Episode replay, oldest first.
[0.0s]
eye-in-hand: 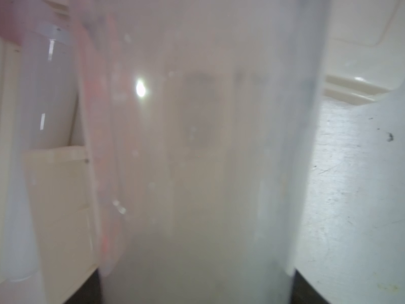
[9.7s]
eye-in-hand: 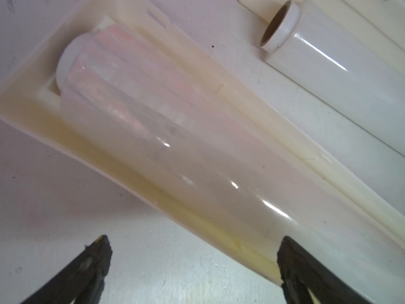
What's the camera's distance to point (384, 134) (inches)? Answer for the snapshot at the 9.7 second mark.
About 8.7 inches
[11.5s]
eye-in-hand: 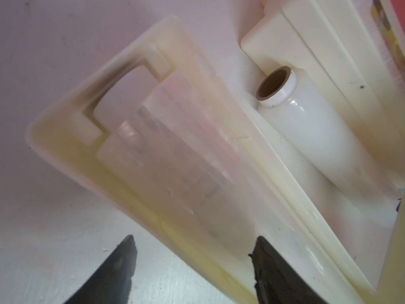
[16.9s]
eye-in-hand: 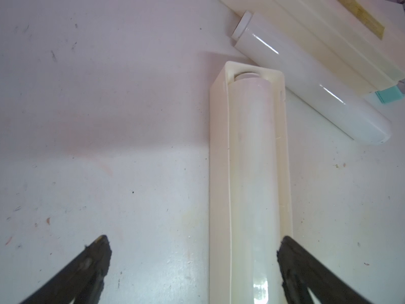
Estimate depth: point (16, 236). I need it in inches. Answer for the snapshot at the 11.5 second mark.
About 3.9 inches
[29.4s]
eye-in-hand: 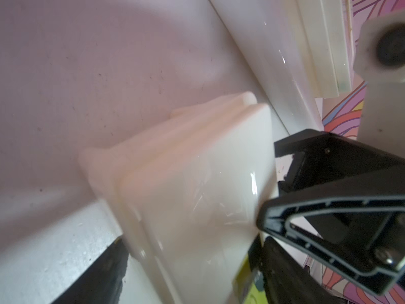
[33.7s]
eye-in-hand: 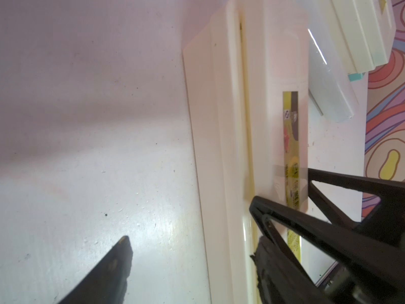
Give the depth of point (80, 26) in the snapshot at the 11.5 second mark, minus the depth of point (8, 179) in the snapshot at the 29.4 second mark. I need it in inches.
1.6 inches
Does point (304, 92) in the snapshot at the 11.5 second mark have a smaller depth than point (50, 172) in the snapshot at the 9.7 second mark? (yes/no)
No
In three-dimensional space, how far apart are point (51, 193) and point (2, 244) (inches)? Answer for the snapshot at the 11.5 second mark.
About 1.4 inches
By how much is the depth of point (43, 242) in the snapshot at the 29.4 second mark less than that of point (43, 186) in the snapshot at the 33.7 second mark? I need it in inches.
1.4 inches
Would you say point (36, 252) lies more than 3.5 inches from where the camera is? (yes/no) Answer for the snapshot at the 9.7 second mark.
Yes
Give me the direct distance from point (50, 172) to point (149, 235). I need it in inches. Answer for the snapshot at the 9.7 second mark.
About 3.5 inches
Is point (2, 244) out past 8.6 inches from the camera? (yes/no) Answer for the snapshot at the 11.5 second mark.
No
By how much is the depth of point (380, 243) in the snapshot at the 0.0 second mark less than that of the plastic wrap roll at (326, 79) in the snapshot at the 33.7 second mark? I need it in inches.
5.2 inches
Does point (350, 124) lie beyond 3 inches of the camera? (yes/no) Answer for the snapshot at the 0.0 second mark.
Yes
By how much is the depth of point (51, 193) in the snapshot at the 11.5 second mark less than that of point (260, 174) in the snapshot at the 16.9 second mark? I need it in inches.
3.8 inches
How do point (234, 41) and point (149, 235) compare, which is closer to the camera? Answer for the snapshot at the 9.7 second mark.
Point (149, 235)
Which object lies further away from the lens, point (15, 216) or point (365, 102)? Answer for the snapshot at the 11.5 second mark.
Point (365, 102)
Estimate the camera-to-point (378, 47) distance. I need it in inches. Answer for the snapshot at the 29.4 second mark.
About 4.6 inches
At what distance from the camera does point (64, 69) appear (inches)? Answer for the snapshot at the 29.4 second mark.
About 3.5 inches
